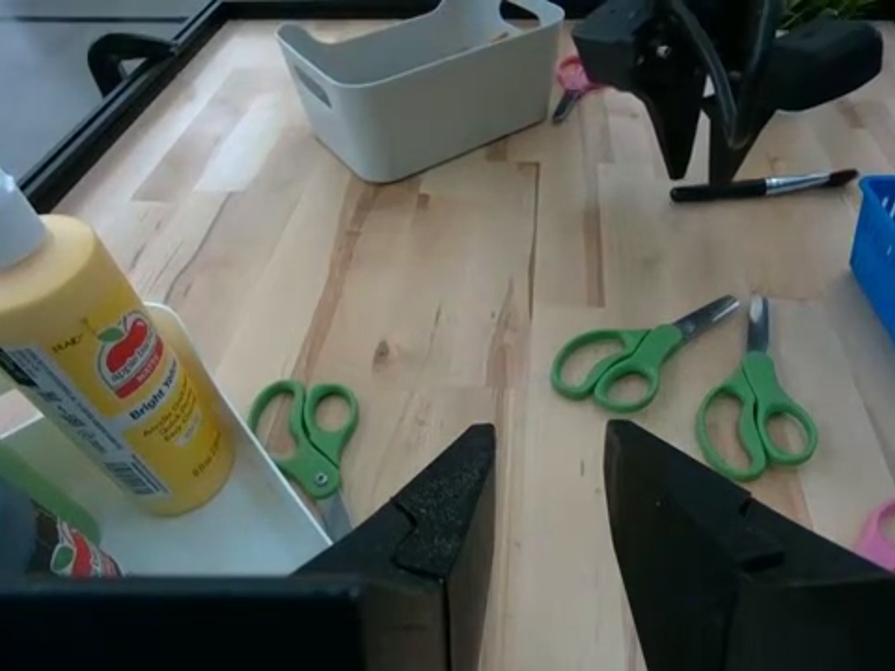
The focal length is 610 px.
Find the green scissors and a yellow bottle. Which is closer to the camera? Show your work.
Green scissors: at (754, 388), depth ~ 31.2 cm
Yellow bottle: at (32, 295), depth ~ 18.0 cm
Comparison: 18.0 < 31.2
Answer: yellow bottle
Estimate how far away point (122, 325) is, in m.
0.21
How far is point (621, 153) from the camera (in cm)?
47.2
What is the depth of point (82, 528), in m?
0.26
